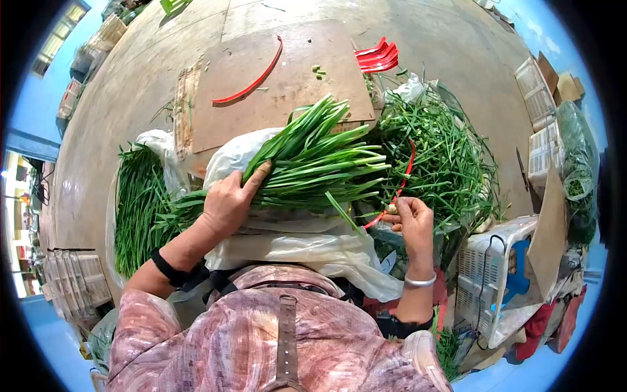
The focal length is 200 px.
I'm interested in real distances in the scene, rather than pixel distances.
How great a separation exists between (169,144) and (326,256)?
58.0 centimetres

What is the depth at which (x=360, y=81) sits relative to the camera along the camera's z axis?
0.422 m

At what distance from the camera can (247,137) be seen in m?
0.399

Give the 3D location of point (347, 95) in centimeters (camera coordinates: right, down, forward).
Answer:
(9.3, -24.2, 42.0)

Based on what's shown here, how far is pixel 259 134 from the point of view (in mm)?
404

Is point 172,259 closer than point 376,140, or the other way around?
point 172,259

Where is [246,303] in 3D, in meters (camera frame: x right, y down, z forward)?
(-0.076, 0.132, 0.218)

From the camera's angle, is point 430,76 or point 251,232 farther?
point 430,76

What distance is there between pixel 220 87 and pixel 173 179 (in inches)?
13.37

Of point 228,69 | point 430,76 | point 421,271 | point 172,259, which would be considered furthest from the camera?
point 430,76

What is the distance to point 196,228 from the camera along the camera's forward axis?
287 millimetres

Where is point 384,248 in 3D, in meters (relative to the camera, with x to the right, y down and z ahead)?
(0.310, 0.206, 0.753)

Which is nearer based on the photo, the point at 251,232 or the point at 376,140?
the point at 251,232

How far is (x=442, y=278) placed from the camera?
68.5 centimetres

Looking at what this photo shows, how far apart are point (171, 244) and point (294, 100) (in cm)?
39.6

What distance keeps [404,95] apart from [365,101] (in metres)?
0.299

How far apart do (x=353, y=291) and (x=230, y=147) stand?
396 millimetres

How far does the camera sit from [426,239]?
0.932 ft

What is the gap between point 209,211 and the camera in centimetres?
30.3

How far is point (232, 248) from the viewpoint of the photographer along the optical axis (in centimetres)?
36.7

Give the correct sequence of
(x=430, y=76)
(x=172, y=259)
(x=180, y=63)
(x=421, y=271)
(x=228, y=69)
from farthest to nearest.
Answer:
1. (x=180, y=63)
2. (x=430, y=76)
3. (x=228, y=69)
4. (x=421, y=271)
5. (x=172, y=259)

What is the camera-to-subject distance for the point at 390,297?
14.66 inches

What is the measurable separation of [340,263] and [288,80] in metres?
0.436
